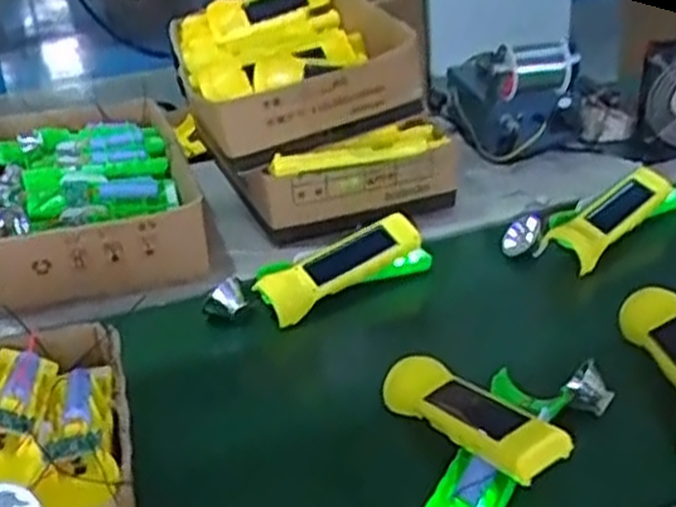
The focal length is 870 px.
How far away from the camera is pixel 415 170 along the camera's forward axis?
0.89m

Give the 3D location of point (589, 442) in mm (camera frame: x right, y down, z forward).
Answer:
(171, 129, 598)

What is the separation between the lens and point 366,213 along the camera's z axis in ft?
2.94

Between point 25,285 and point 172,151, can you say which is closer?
point 25,285

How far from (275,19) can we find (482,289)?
46.6cm

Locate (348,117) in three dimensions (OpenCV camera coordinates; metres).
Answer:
(0.011, -0.137, 0.875)

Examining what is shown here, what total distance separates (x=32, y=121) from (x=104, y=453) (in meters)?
0.73

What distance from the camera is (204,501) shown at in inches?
27.69

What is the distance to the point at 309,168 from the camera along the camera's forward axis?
34.96 inches

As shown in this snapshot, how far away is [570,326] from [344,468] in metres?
0.26

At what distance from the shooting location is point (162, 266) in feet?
2.65

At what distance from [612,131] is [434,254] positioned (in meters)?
0.34

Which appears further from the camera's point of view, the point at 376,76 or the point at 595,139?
the point at 595,139

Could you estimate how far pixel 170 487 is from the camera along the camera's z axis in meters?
0.70

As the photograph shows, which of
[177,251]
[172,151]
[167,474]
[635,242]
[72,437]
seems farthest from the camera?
[172,151]

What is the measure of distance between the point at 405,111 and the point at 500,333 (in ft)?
0.78

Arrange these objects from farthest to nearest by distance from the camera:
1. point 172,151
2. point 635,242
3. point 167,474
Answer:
point 172,151, point 635,242, point 167,474

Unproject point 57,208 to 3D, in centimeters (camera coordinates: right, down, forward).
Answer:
(-30.8, -4.9, 93.7)

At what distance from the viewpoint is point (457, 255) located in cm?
85.0

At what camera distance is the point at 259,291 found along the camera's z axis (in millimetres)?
780

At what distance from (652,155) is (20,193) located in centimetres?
74.8

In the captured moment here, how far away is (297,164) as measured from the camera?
834mm

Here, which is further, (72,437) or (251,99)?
(251,99)
